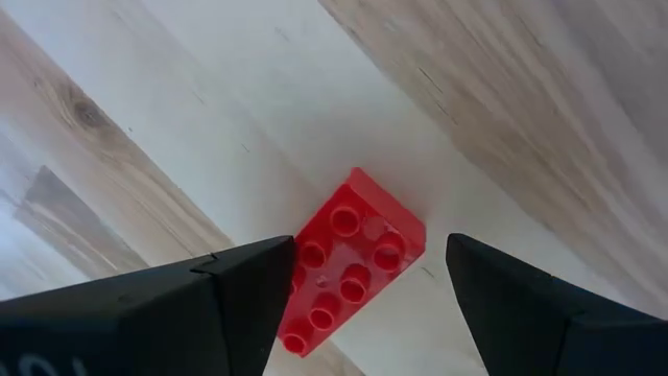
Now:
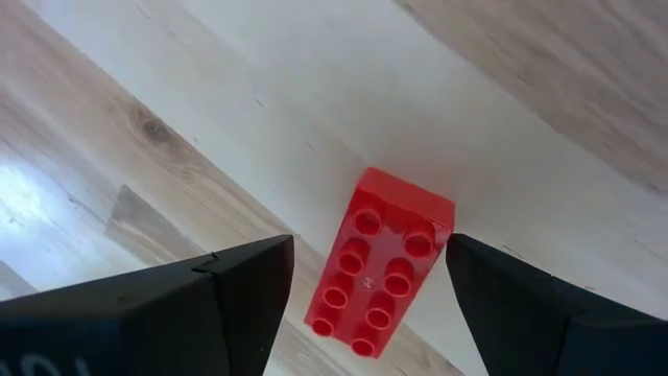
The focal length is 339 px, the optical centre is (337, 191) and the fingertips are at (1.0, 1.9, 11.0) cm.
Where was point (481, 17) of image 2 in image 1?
[417, 53]
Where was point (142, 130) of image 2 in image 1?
[72, 110]
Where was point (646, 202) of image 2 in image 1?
[543, 237]
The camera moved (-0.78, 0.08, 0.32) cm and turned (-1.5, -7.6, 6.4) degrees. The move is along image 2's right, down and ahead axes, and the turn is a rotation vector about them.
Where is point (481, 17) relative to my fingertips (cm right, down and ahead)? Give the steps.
In image 1: (417, 53)
Lens distortion: small
Corrected for the turn = (417, 53) rotated by (1.5, 7.6, -6.4) degrees = (450, 26)
Parallax in x = 450 - 481 = -31 px
Pixels from centre = 450 - 337 = 113 px
Depth = (focal length * move right - pixels from centre * move ahead) / parallax = (339 * (-0.78) - 113 * 0.32) / (-31) = (-264.42 - 36.16) / (-31) = -300.58 / (-31) = 9.7 cm
Right of the camera = (x - centre x) * depth / focal length = (481 - 337) * 9.7 / 339 = 4.1 cm
Down from the camera = (y - centre y) * depth / focal length = (17 - 191) * 9.7 / 339 = -5.0 cm
Offset = (right, down, depth) - fingertips = (4.1, -5.0, 9.7) - (1.0, 1.9, 11.0) = (3.1, -6.9, -1.3) cm
Between the fingers? no
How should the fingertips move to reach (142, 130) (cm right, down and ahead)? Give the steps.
In image 1: (72, 110)
Lens distortion: small, but there's too little parallax to triangulate reliably
Estimated depth ~ 14.4 cm
Right of the camera = (x - centre x) * depth / focal length = (142 - 337) * 14.4 / 339 = -8.3 cm
Down from the camera = (y - centre y) * depth / focal length = (130 - 191) * 14.4 / 339 = -2.6 cm
Offset = (right, down, depth) - fingertips = (-8.3, -2.6, 14.4) - (1.0, 1.9, 11.0) = (-9.3, -4.5, 3.4) cm
Between the fingers? no
